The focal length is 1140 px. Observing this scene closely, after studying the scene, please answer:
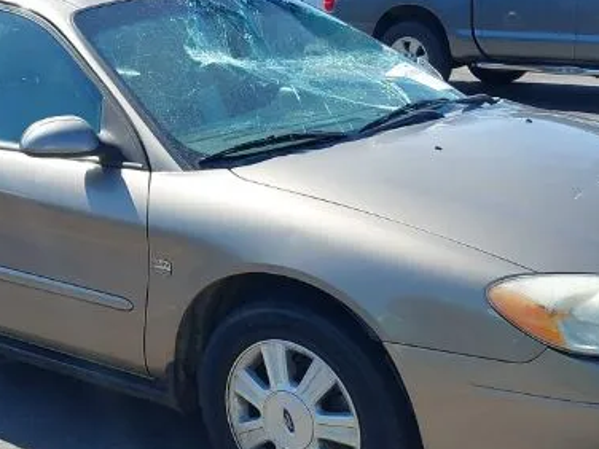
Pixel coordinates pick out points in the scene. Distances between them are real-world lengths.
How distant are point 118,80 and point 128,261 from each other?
0.61 meters

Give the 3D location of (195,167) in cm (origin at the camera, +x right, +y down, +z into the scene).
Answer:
(-32, -17, 348)

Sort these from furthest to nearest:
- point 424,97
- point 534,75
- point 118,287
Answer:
point 534,75, point 424,97, point 118,287

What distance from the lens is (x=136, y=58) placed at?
3808 millimetres

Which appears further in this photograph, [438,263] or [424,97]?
[424,97]

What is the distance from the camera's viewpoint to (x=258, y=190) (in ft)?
10.9

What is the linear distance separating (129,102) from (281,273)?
846 millimetres

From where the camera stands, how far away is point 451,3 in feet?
36.4

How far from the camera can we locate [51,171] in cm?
371

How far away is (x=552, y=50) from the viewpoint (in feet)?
34.8

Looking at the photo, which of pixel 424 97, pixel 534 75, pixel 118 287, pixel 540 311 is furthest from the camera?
pixel 534 75

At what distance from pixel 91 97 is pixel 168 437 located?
1234 mm

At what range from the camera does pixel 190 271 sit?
11.1 ft

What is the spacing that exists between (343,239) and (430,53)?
335 inches

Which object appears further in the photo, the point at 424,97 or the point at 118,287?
the point at 424,97

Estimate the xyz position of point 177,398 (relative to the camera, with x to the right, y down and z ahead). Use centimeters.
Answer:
(-39, 55, 360)

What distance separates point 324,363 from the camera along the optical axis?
317 cm

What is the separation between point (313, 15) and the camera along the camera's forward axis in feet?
15.3

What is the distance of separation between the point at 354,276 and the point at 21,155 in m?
1.38

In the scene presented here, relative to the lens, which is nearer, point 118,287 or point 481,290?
point 481,290

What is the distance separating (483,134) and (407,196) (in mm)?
735

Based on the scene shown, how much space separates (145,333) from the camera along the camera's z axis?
11.6 feet

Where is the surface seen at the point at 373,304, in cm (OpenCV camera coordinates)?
(19, 21, 303)
